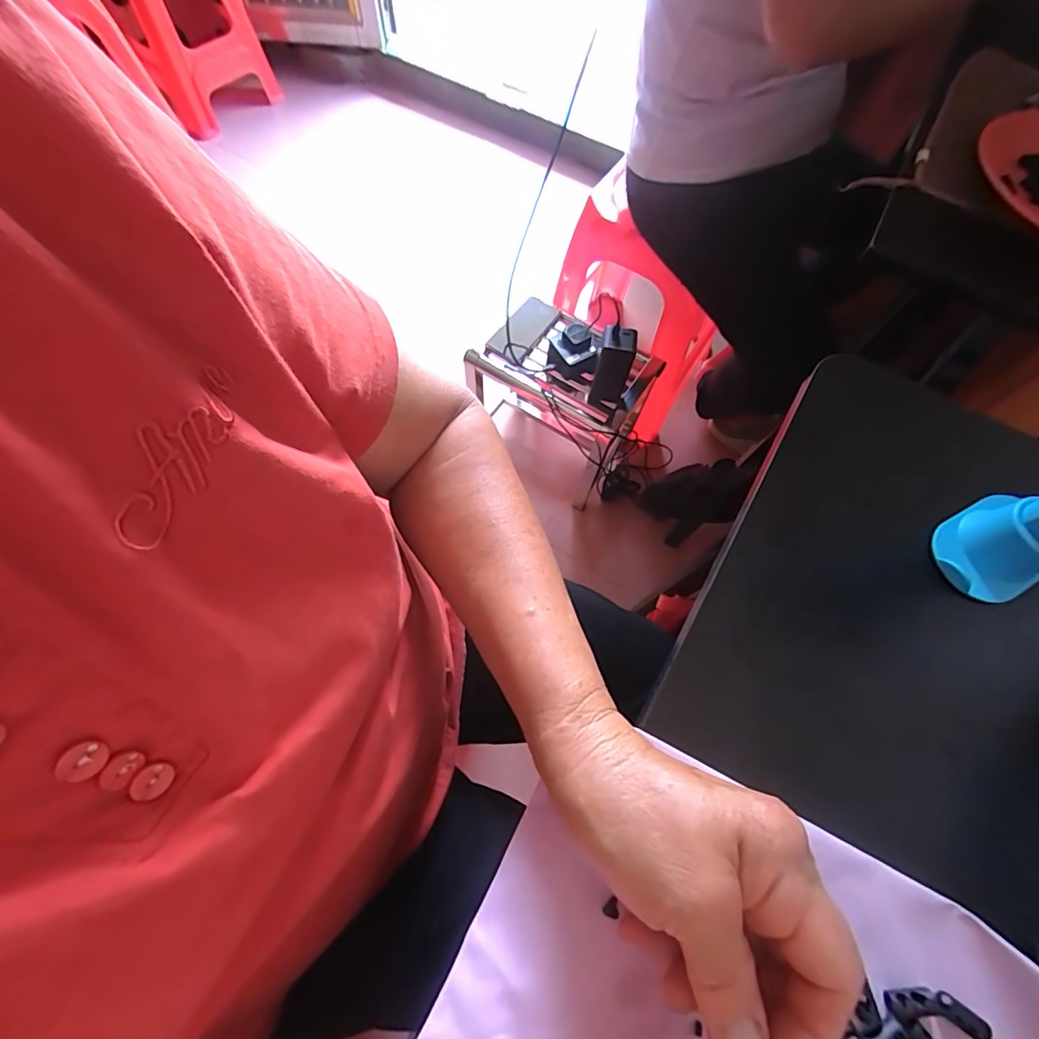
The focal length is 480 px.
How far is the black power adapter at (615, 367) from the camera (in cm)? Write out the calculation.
Endpoints: (624, 327), (603, 409)
Actual size ≈ 14.2 cm
Size in pixels = √((624 − 603)² + (409 − 327)²) = 85 px
Distance from the camera = focal length × actual size / size in pixels = 480 × 14.2 / 85 = 80.2 cm
